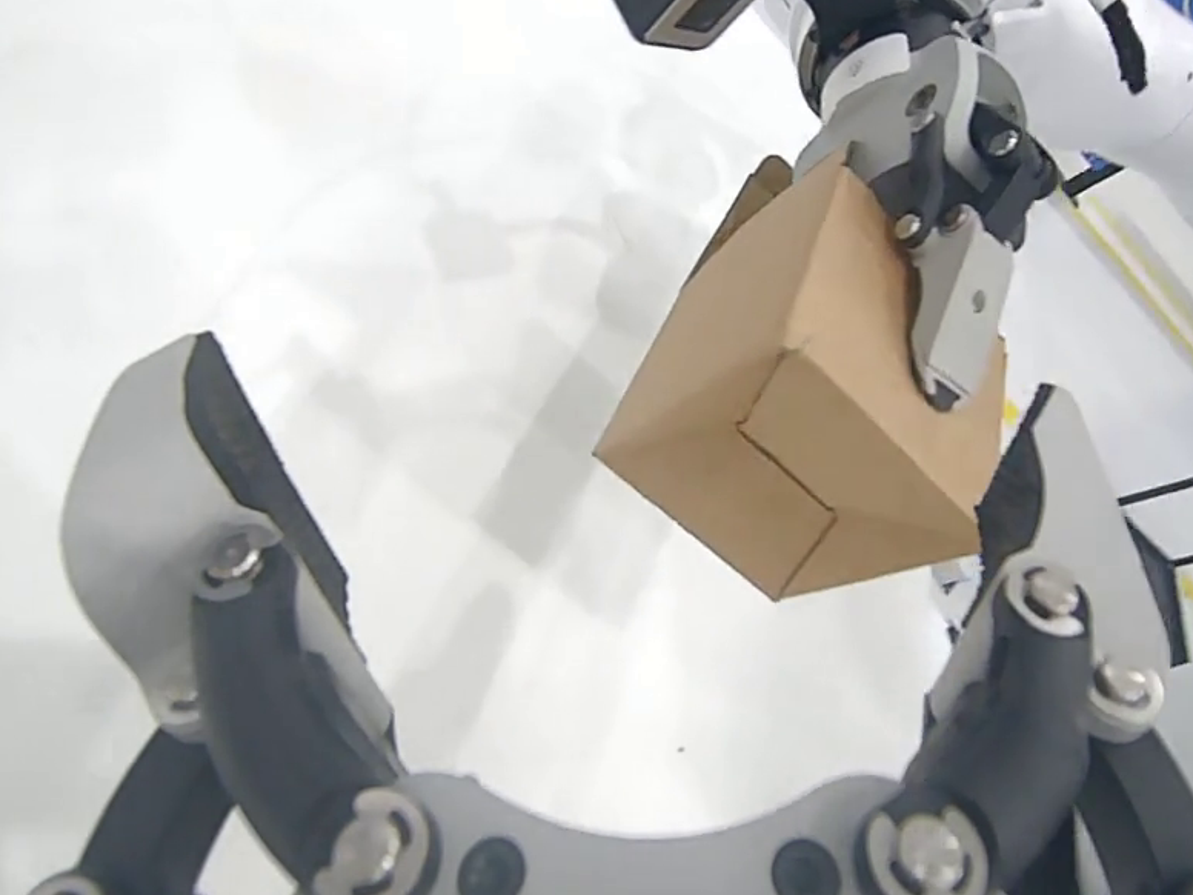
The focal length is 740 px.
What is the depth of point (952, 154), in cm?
20.0
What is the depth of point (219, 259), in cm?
26.3
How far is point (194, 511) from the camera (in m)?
0.079
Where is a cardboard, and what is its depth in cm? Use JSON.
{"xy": [774, 420], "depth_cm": 17.2}
